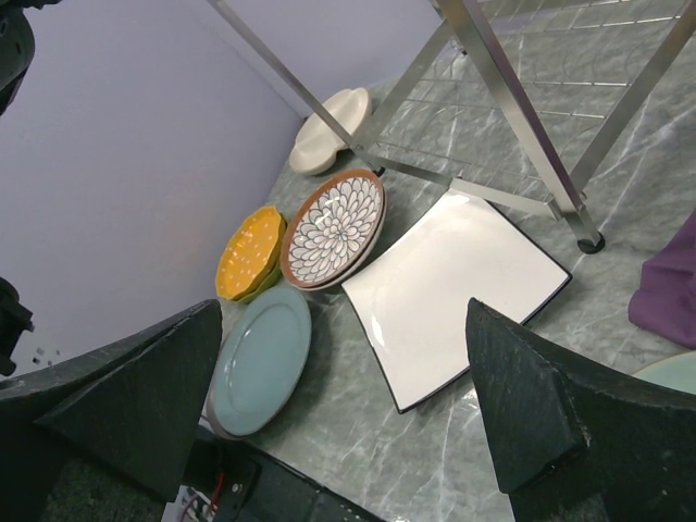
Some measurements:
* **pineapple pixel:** can't see any pineapple
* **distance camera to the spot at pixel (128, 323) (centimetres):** 79.7
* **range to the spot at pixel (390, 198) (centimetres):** 65.8
